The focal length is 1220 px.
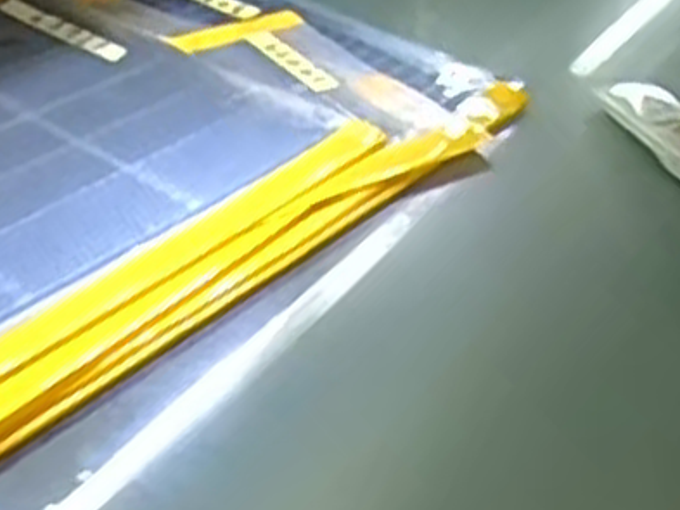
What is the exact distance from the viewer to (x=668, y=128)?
2.739 feet

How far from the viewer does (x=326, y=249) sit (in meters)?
0.74

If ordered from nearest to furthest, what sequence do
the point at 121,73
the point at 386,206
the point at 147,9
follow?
the point at 386,206 → the point at 121,73 → the point at 147,9

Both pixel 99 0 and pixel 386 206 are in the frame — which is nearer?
pixel 386 206

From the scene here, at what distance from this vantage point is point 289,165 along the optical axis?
76.5 cm

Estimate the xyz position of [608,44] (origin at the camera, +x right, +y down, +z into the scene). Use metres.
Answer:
(0.309, -0.243, 1.399)

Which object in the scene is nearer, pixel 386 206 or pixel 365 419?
pixel 386 206

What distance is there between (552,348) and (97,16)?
430mm

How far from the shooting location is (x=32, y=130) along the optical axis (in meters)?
0.81

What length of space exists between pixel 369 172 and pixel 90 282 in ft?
0.65

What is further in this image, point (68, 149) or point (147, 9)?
point (147, 9)

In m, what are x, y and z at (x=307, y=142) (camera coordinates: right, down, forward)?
(-0.022, -0.075, 0.813)

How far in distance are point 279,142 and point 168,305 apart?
17.0 centimetres

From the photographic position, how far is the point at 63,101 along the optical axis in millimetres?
845

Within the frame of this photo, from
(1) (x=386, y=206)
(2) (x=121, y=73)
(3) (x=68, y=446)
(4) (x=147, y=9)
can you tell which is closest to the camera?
(3) (x=68, y=446)

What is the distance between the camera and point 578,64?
1463 mm

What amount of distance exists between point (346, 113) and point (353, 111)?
11 mm

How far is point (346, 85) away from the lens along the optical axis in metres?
0.90

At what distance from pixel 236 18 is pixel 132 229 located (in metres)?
0.30

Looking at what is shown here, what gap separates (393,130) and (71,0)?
297 millimetres

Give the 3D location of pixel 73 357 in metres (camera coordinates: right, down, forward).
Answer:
(-0.140, 0.054, 0.649)

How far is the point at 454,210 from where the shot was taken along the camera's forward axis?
2.958 feet

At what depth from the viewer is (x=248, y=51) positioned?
36.63 inches
